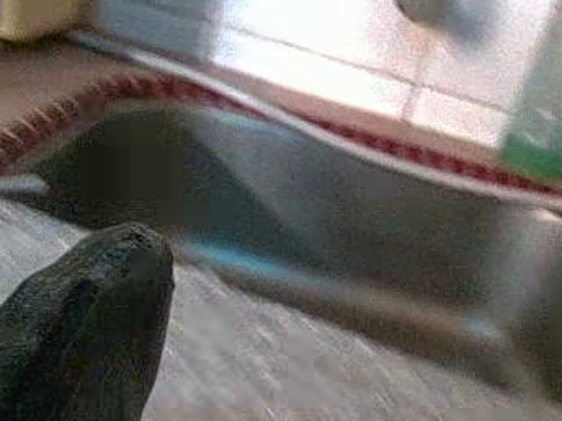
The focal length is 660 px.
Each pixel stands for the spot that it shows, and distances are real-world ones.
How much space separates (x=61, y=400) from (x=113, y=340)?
1.2cm

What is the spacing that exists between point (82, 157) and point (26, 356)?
0.41 m

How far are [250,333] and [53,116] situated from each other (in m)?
0.26

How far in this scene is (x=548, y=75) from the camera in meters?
0.51

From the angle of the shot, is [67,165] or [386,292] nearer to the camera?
[67,165]

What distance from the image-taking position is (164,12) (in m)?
0.59

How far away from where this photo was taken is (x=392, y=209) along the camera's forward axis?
0.53m

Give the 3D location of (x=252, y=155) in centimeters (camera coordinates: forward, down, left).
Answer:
(53.2, -4.4, 2.2)

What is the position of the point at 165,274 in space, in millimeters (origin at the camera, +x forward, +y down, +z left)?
(95, 9, 16)

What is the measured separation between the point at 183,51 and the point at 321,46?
4.87 inches

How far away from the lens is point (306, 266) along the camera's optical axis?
0.56m

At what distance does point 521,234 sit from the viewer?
20.08 inches

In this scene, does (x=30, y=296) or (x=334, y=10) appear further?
(x=334, y=10)

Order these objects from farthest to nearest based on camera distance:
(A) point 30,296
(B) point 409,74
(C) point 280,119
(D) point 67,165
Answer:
1. (B) point 409,74
2. (C) point 280,119
3. (D) point 67,165
4. (A) point 30,296

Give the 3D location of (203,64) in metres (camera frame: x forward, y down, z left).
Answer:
(0.591, -0.130, 0.068)

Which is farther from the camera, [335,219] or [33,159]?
[335,219]

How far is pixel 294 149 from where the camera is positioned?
524 millimetres

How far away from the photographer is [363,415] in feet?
0.63

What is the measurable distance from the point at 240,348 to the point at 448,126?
43.4 cm

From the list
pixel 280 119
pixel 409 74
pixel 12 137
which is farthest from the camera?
pixel 409 74

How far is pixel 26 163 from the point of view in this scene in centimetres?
37.9

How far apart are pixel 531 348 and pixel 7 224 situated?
422 mm

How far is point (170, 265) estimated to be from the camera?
0.10m
